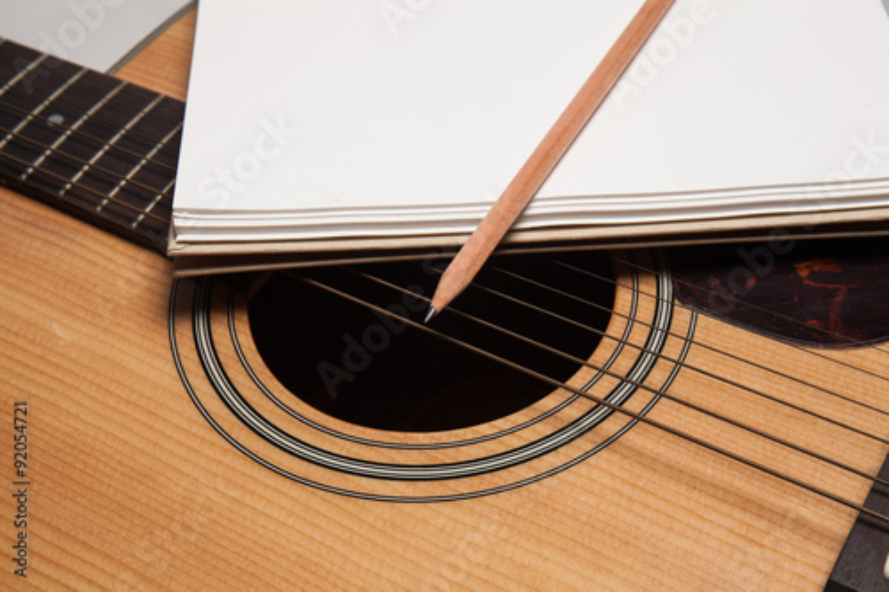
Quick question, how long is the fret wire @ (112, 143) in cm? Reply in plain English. close to 4.1 cm
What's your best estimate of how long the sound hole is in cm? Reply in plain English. About 11.2 cm, I think.
